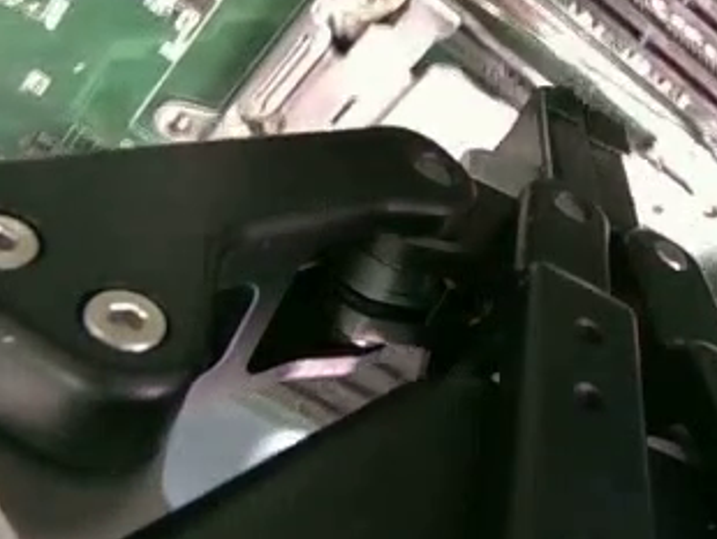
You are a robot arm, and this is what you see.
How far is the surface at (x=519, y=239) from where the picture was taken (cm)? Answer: Around 11.0 cm.
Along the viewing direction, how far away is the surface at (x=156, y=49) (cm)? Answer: 17.6 cm.
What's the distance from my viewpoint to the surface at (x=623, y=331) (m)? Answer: It's about 0.095 m away.
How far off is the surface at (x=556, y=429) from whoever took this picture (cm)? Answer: Maybe 7.8 cm.
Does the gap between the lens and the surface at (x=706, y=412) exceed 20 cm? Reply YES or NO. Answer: NO.
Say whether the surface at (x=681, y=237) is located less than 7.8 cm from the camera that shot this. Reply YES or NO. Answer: NO.
